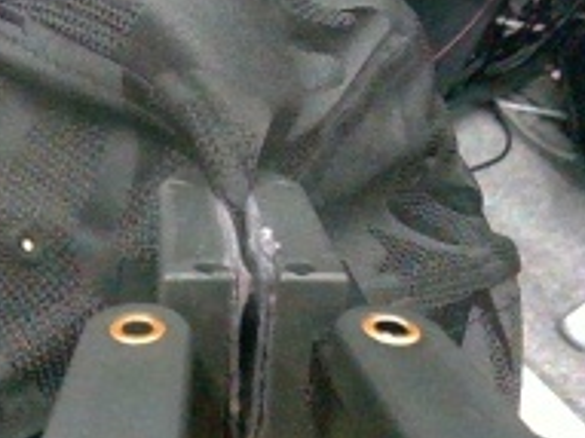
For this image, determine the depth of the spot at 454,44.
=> 144.6 centimetres
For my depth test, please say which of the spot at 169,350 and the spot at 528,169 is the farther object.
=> the spot at 528,169
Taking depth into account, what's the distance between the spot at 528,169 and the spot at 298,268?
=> 183.2 centimetres
